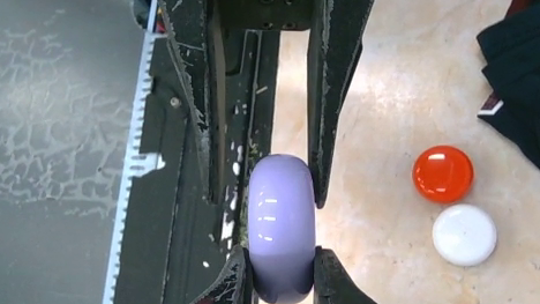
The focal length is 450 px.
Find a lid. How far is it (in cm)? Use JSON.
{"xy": [441, 171], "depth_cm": 37.1}
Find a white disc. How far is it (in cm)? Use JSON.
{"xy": [464, 232], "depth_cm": 35.5}
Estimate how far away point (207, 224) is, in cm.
43.1
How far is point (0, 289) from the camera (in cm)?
46.8
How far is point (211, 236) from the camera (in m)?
0.427
